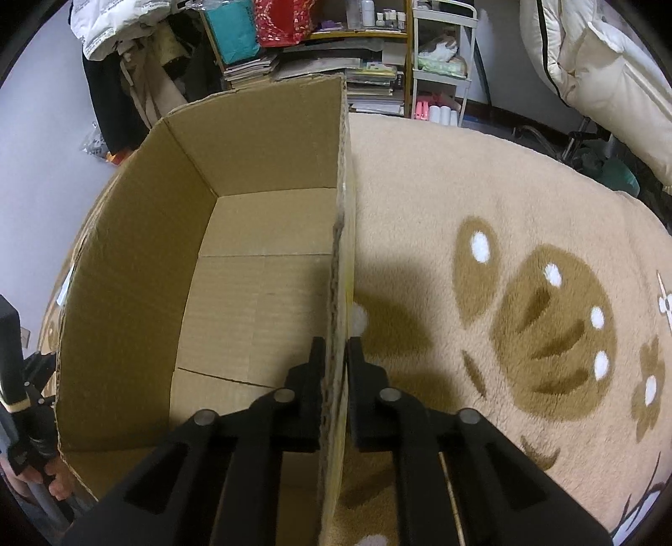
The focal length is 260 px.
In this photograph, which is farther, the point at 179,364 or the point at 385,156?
the point at 385,156

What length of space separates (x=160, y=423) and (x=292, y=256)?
175 millimetres

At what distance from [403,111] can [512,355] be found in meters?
0.96

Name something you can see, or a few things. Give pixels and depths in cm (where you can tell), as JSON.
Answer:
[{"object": "patterned rug", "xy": [504, 293], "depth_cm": 17.4}, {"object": "white padded coat", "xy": [596, 66]}]

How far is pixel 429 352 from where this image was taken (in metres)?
0.17

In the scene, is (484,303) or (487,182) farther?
(487,182)

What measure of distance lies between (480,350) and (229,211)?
24.3 centimetres

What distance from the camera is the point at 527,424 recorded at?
130 millimetres

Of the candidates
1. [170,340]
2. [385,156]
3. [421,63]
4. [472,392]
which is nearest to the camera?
[472,392]

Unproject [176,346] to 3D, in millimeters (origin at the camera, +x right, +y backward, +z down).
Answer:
(-130, -177, 55)

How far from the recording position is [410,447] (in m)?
0.05

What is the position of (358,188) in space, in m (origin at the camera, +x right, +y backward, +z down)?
(0.020, -0.231, -0.084)

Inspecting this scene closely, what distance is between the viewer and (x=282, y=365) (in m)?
0.17

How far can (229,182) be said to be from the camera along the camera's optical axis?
0.704ft

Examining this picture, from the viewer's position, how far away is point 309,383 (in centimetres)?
8.2

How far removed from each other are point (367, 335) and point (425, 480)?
13.2 cm

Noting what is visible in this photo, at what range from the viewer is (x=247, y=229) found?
8.47 inches

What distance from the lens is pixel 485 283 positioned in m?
0.18
